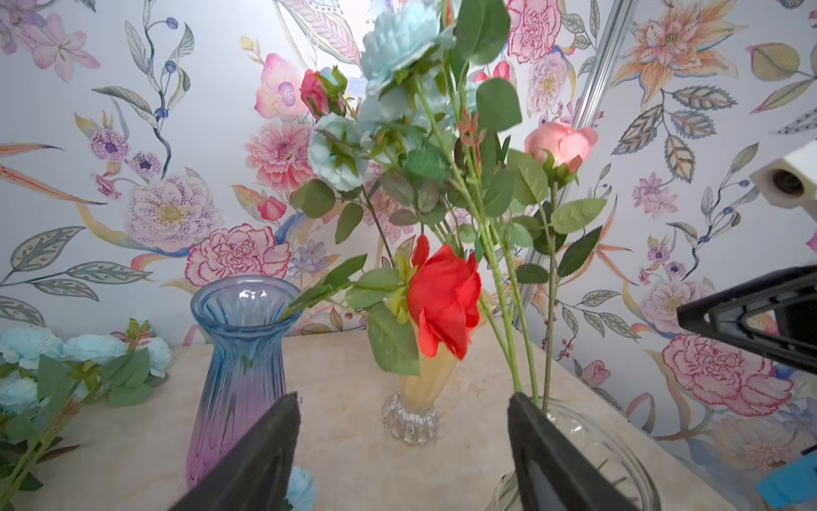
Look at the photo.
Tell me how to nudge the arm so it's aiming right at the blue bloom at x=338, y=176. A rough figure will do. left by 7 cm and up by 1 cm
how far forward along the approach axis is the blue bloom at x=338, y=176 relative to the finger tips
A rough figure will do. 26 cm
